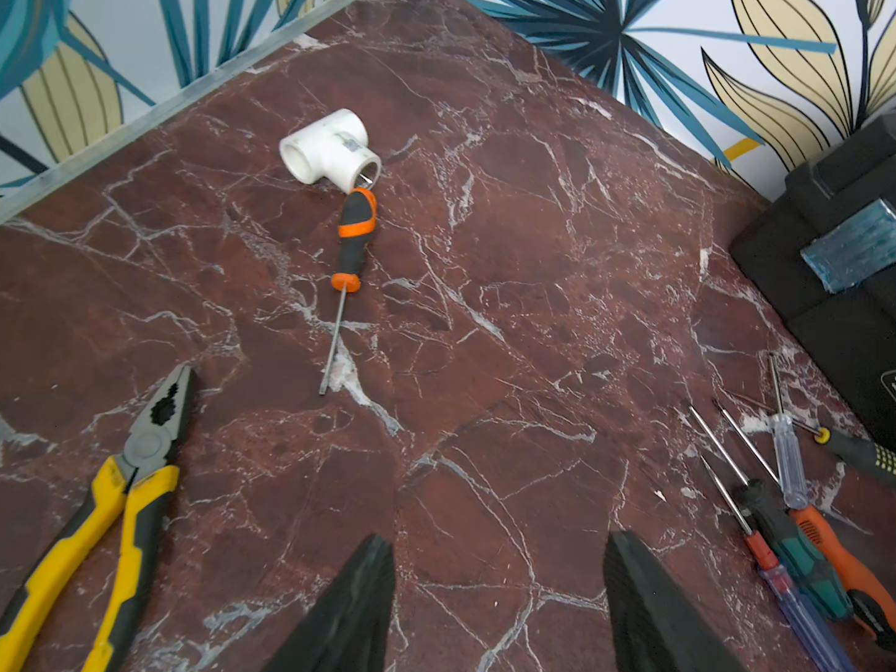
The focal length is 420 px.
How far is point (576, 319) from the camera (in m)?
0.363
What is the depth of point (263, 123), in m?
0.353
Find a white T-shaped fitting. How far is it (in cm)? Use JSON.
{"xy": [321, 152], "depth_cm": 31.8}
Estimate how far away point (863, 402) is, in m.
0.402
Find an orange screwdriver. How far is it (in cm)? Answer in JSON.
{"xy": [880, 617], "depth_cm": 30.0}
